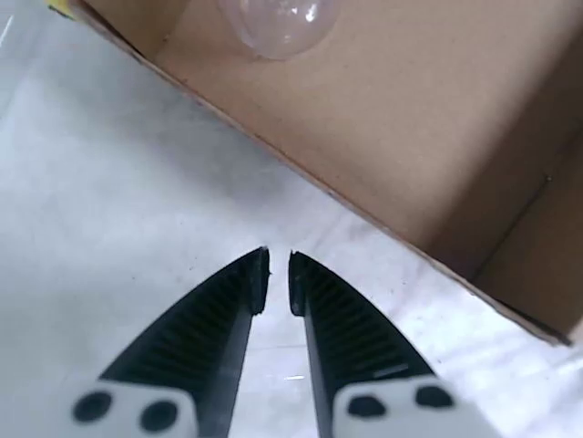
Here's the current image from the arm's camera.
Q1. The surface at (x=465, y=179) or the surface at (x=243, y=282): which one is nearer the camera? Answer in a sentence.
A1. That's the surface at (x=243, y=282).

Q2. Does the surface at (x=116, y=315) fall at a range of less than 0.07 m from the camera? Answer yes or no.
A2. no

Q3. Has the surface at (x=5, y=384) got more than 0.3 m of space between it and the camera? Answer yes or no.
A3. no

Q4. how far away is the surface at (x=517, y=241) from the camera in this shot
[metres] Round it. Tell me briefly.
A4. Roughly 0.15 m from the viewpoint.

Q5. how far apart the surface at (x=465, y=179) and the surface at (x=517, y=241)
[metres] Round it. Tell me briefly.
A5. Estimated: 0.03 m.

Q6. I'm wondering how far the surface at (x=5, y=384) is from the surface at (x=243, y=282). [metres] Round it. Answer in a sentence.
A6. I'd say 0.11 m.

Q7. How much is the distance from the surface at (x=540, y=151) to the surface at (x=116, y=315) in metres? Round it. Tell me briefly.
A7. About 0.17 m, straight-line.

